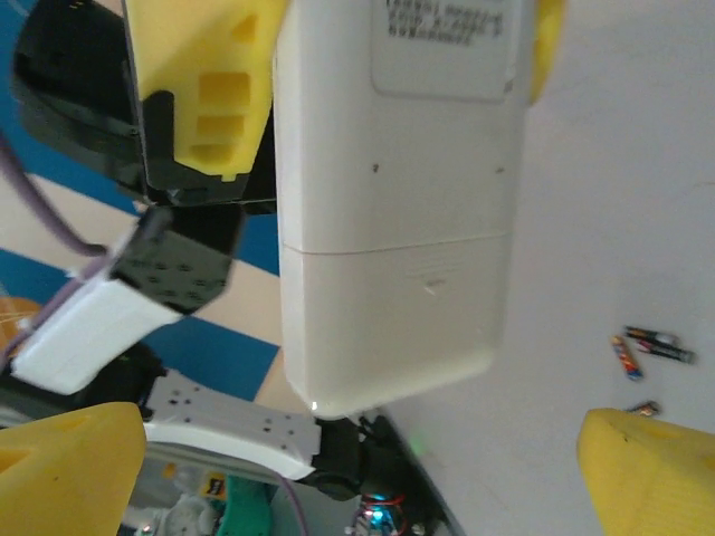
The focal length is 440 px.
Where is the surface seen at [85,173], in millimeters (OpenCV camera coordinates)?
(-375, -131, 605)

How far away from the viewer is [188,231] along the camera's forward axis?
0.234m

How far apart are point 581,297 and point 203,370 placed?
616 mm

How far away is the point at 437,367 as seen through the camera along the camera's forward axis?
97mm

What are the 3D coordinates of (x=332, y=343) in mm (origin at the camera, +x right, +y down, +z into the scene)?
(-4, 15, 85)

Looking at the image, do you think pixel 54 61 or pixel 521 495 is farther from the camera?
pixel 521 495

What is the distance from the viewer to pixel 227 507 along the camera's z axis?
30.99 inches

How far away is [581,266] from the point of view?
46.5cm

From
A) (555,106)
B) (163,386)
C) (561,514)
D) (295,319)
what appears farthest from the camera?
(555,106)

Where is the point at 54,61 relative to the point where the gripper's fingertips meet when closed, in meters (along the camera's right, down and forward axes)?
(-0.125, -0.118, 0.084)

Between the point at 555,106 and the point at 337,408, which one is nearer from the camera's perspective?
the point at 337,408

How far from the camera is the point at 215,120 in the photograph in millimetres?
96

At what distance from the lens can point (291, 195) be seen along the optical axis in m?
0.081

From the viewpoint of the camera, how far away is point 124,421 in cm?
8.7

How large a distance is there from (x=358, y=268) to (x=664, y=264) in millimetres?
412

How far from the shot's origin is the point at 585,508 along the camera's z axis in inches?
14.29

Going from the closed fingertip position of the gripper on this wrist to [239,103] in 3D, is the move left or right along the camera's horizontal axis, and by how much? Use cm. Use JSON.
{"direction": "left", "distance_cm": 2.5}

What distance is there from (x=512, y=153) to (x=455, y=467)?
0.493 metres

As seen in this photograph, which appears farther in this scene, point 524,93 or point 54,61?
point 54,61

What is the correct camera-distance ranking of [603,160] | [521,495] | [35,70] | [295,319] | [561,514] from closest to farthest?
[295,319], [35,70], [561,514], [521,495], [603,160]

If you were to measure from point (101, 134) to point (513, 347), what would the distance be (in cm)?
45.1

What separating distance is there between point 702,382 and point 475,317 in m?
0.336

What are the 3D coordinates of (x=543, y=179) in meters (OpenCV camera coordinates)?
(0.247, -0.117, 0.574)

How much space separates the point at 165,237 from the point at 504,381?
40.2 cm

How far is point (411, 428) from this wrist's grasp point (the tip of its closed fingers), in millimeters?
549

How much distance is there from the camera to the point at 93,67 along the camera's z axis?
0.184 metres

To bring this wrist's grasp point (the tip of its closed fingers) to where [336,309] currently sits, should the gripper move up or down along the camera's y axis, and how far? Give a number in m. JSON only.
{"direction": "up", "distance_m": 0.026}
